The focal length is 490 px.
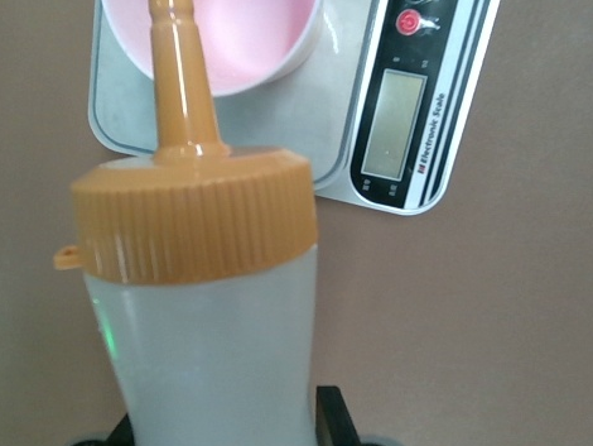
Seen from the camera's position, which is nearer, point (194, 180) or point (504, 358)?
point (194, 180)

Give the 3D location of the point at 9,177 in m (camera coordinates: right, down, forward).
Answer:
(-0.197, -0.031, 0.326)

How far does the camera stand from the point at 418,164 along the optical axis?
0.852ft

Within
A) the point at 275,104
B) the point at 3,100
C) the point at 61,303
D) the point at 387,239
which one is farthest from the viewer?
the point at 61,303

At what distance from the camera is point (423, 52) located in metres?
0.246

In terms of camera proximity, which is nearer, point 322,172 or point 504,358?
point 322,172

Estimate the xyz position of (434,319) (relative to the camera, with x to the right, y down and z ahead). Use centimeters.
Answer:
(8.3, 5.8, 29.7)

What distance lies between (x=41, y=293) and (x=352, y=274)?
0.736 feet

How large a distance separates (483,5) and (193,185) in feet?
0.703

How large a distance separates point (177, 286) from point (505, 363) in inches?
10.58

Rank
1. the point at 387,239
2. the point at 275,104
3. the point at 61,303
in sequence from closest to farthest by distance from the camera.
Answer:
the point at 275,104 → the point at 387,239 → the point at 61,303

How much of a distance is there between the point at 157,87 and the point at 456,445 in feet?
0.997

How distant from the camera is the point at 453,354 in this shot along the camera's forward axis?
0.300 metres

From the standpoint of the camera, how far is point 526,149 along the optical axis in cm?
26.6

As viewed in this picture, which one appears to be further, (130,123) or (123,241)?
(130,123)

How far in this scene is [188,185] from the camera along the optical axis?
0.260ft

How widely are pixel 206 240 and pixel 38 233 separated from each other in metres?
0.301

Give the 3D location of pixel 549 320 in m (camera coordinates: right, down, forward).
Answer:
(0.146, 0.056, 0.285)

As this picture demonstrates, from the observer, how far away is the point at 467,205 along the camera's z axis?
27.8 cm

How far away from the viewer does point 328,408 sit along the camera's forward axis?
0.452 ft

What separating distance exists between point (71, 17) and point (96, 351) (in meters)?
0.226

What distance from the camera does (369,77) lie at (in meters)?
0.253

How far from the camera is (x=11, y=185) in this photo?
327mm
